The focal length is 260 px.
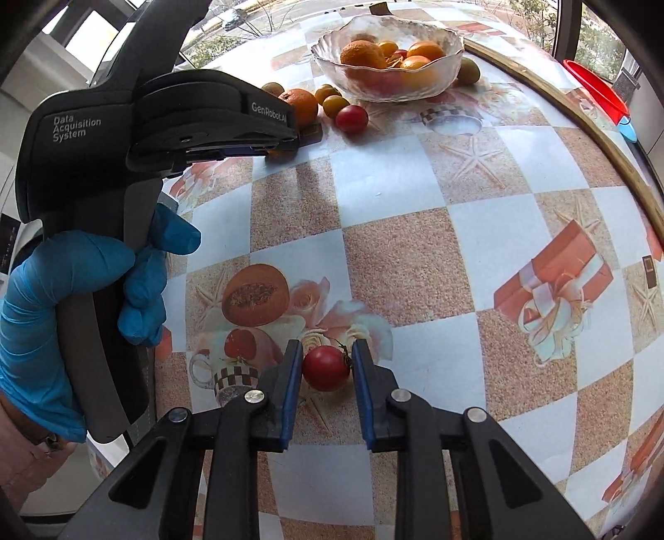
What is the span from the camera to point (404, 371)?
12.4 cm

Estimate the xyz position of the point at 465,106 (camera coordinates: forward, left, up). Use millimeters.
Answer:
(146, -112, 142)

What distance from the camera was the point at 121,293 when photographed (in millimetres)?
83

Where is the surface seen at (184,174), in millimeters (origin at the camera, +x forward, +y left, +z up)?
(229, 154, 119)

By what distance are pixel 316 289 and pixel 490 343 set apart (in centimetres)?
10.3

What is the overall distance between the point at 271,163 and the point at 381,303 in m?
0.140

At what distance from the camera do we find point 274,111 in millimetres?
85

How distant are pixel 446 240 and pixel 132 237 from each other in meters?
0.157

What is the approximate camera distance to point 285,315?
152 millimetres

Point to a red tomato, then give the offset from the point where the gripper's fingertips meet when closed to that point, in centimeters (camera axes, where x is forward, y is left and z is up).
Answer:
[326, 367], offset (-1.8, 0.1, -0.1)

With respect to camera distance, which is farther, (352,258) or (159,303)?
(352,258)

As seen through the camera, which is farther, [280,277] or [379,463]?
[280,277]

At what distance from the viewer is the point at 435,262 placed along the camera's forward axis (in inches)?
5.18

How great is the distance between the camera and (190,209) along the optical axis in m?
0.208

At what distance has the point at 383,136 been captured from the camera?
16.1 centimetres

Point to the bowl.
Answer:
(332,62)

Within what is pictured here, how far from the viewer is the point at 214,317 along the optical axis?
0.170m

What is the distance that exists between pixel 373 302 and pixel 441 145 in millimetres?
119

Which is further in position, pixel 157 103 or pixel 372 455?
pixel 372 455
